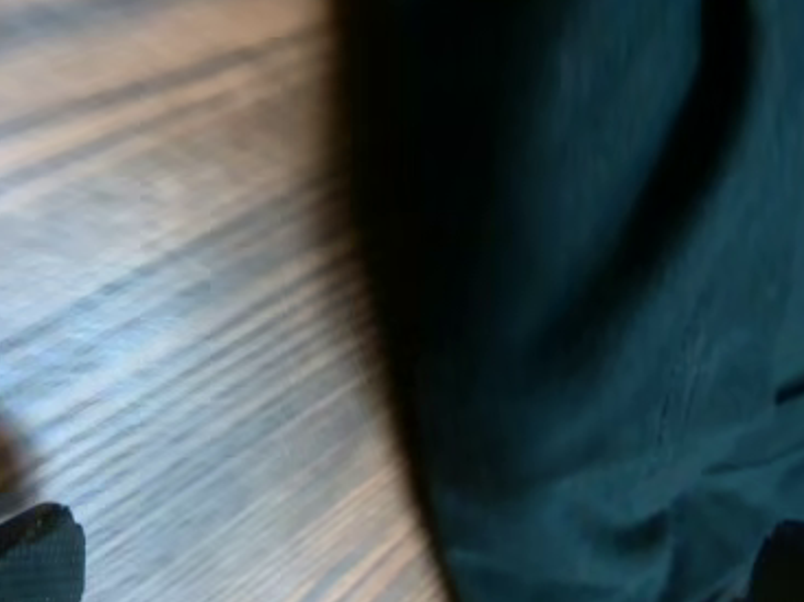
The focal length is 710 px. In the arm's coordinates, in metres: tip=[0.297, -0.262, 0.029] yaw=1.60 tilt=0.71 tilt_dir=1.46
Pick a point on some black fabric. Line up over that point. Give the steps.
Black fabric: pixel (618, 51)
Spot straight below the gripper: (265, 396)
Gap right in the image ~ 0.036 m
Gap up in the image ~ 0.058 m
Image right, in the arm's axes = (cos(yaw), sin(yaw)) = (cos(1.60), sin(1.60)) = (-0.029, 1.000)
Image up, in the arm's axes = (-sin(yaw), cos(yaw)) = (-1.000, -0.029)
Move = gap right * image right + gap up * image up = 0.036 * (-0.029, 1.000) + 0.058 * (-1.000, -0.029) = (-0.059, 0.034) m
Goal = tip + move = (0.297, -0.262) + (-0.059, 0.034) = (0.238, -0.228) m
Distance to move = sqrt((-0.059)**2 + 0.034**2) = 0.068 m
Lined up already (within 0.02 m)? 0.068 >= 0.02, so no
